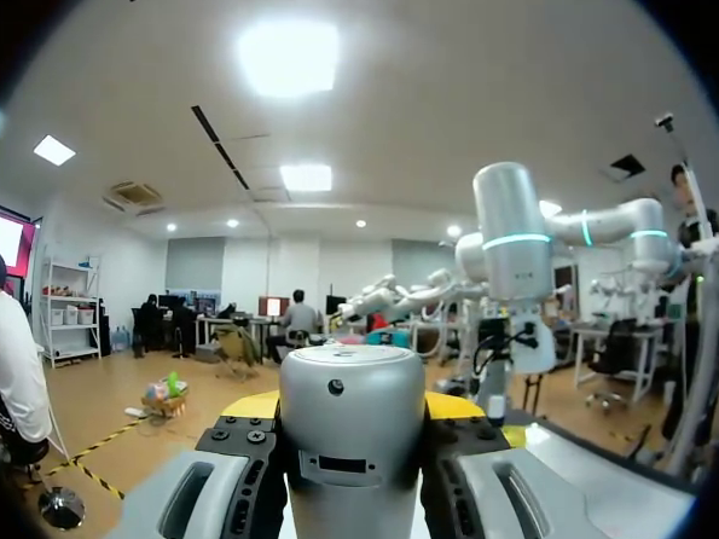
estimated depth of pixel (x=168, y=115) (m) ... 1.47
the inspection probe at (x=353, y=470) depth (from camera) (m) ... 0.06
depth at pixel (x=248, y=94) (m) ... 1.54
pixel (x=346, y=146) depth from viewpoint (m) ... 2.43
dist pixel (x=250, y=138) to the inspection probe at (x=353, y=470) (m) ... 2.69
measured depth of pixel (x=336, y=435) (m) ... 0.06
